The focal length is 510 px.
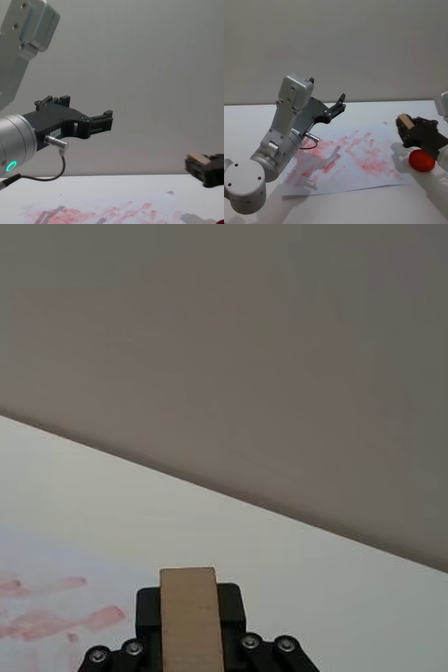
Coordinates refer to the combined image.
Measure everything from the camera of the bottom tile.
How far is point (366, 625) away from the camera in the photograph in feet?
1.012

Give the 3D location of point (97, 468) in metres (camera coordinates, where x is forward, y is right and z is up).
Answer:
(0.380, -0.096, -0.015)

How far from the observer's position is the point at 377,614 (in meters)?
0.317

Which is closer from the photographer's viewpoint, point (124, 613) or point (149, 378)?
point (124, 613)

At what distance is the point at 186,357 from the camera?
1.117 ft

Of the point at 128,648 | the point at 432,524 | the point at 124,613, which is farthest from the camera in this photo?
the point at 432,524

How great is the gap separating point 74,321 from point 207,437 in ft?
0.408

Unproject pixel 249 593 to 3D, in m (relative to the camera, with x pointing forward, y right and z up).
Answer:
(0.312, 0.015, -0.090)

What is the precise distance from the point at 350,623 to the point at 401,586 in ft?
0.167

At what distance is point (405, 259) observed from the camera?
10.64 inches

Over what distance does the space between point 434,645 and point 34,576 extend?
24.1cm

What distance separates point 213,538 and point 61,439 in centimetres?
15.2

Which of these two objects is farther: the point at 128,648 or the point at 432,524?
the point at 432,524

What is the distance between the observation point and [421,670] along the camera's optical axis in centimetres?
29.2

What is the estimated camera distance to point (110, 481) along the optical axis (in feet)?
1.216

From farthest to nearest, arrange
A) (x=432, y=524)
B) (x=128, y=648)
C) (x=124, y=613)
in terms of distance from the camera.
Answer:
(x=432, y=524), (x=124, y=613), (x=128, y=648)

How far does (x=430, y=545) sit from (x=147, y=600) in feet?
0.864

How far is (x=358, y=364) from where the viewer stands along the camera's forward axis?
0.308m

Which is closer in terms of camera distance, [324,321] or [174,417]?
[324,321]

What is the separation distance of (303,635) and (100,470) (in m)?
0.186

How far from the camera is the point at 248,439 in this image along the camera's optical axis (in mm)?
360

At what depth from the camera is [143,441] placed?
38.9cm

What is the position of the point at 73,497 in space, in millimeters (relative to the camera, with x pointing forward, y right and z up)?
(350, -106, -35)
